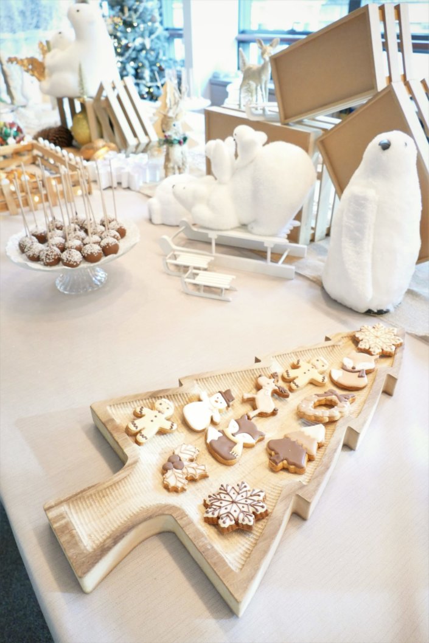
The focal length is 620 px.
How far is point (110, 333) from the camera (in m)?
1.184
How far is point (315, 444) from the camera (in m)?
0.888
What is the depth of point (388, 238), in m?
1.147
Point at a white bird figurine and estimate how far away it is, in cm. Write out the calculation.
Pixel: (376, 228)
Opposite edges: (359, 312), (395, 130)
Span in the image = sqrt((395 - 359)**2 + (312 - 130)**2) = 186 px
Actual span ~ 34.4 cm
Distance = focal length * actual span / span in the image = 620 * 34.4 / 186 = 114.7 cm
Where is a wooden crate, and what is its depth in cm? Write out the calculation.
Pixel: (365, 130)
Opposite edges: (359, 108), (428, 258)
Span in the image = sqrt((428 - 359)**2 + (258 - 108)**2) = 165 px
Actual span ~ 33.4 cm
Distance = focal length * actual span / span in the image = 620 * 33.4 / 165 = 125.5 cm
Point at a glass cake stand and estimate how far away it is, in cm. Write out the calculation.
Pixel: (83, 270)
Opposite edges: (14, 263), (134, 245)
Span in the image = sqrt((134 - 14)**2 + (263 - 245)**2) = 121 px
Actual span ~ 25.4 cm
Distance = focal length * actual span / span in the image = 620 * 25.4 / 121 = 130.1 cm
